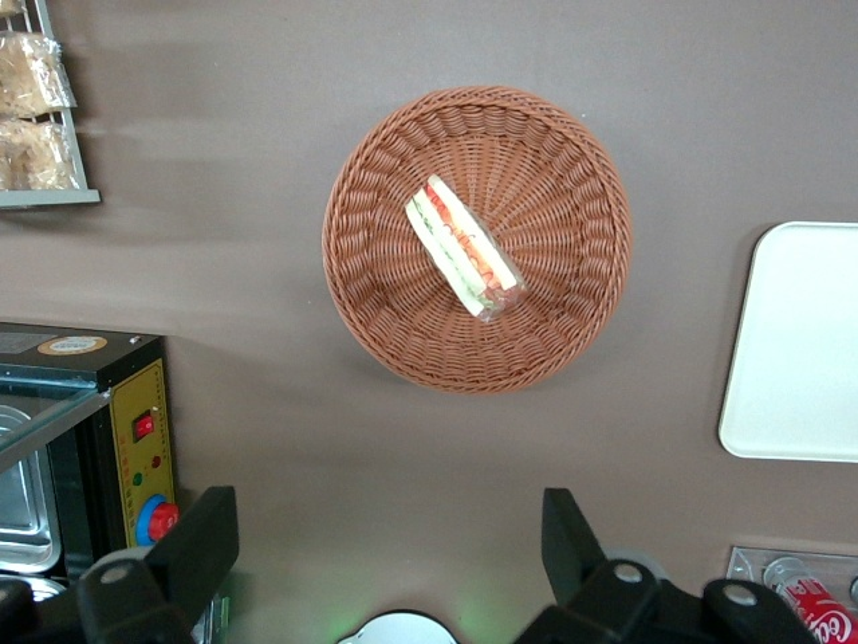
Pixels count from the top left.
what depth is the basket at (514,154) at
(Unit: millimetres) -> 508 millimetres
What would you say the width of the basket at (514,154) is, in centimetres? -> 28.9 centimetres
